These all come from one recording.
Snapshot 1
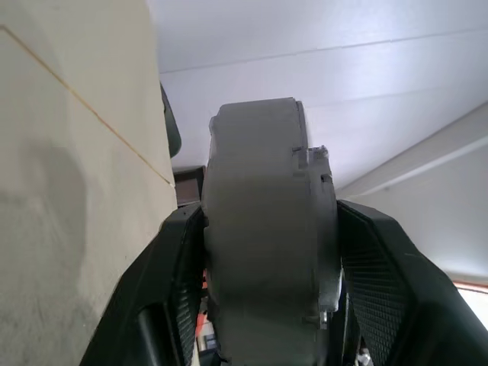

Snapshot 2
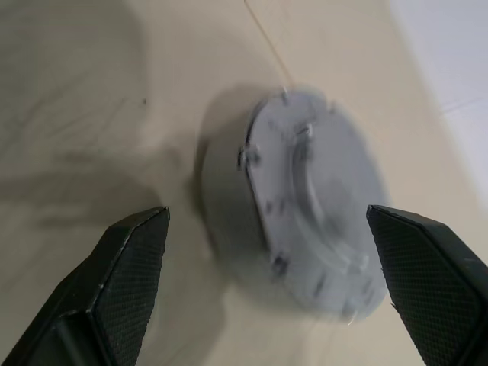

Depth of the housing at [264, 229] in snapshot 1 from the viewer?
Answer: 8.2 cm
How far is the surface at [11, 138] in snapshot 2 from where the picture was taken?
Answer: 8.9 cm
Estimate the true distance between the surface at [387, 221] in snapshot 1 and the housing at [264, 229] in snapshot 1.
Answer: 3.1 cm
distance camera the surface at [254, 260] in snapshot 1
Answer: 8.2 cm
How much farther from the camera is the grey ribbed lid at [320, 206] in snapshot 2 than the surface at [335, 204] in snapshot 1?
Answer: 2.6 cm
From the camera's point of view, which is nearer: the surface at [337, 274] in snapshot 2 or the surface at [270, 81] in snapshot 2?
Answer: The surface at [337, 274] in snapshot 2
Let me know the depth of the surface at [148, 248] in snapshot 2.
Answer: 8.4 cm
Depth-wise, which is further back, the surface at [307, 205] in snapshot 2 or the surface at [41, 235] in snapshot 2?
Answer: The surface at [307, 205] in snapshot 2
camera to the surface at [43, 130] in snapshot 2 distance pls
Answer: 9.5 cm
